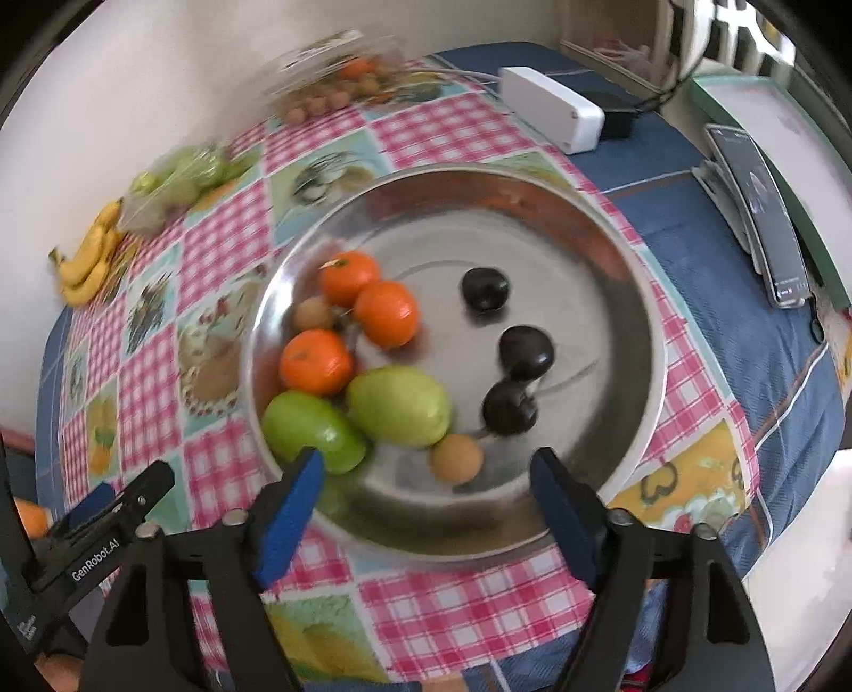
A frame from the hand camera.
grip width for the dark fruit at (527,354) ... 2.9 centimetres
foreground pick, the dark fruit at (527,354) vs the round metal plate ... The dark fruit
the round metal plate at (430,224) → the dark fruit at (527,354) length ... 11.8 centimetres
